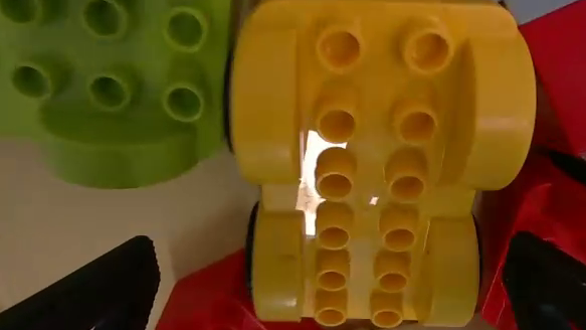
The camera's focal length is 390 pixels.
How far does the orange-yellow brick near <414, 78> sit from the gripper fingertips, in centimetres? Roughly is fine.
5
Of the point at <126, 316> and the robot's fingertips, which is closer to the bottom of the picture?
the point at <126, 316>
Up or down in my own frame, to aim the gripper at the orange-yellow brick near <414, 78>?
up
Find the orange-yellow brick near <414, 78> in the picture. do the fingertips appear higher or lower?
lower
